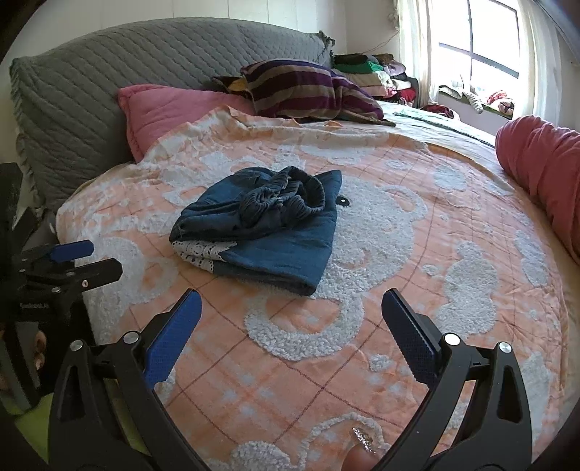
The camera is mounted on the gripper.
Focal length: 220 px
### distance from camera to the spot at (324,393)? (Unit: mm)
Depth: 133 millimetres.

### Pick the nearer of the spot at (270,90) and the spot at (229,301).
The spot at (229,301) is closest.

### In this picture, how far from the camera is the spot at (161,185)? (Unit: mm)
Looks like 434 millimetres.

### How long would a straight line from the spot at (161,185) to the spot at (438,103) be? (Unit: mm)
They're about 2829 millimetres apart.

